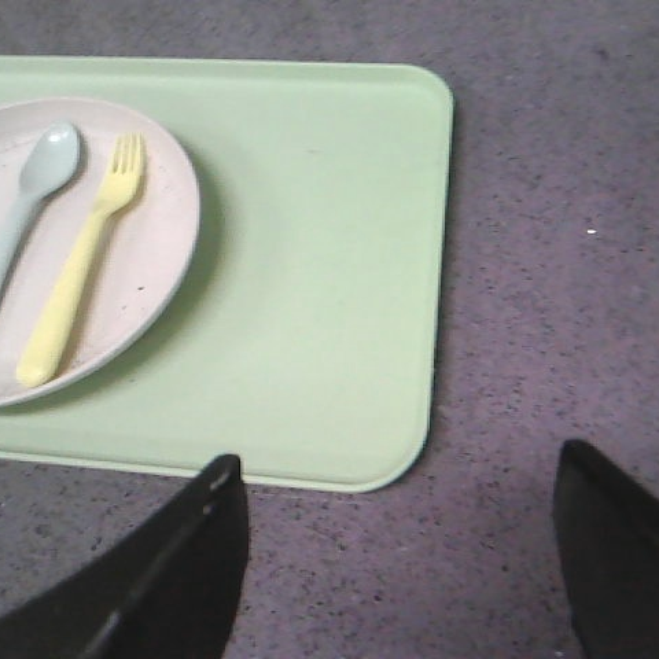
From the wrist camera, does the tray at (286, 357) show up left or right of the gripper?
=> Left
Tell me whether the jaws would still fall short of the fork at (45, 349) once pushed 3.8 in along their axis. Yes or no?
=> Yes
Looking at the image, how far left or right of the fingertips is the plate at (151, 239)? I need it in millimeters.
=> Left 141 mm
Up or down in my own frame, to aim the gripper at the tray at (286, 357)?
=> Down
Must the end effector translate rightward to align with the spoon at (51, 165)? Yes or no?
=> No
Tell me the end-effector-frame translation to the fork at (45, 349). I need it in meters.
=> Left 0.177 m, down 0.063 m, forward 0.208 m
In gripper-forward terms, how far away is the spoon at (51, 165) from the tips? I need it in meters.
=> Around 0.302 m
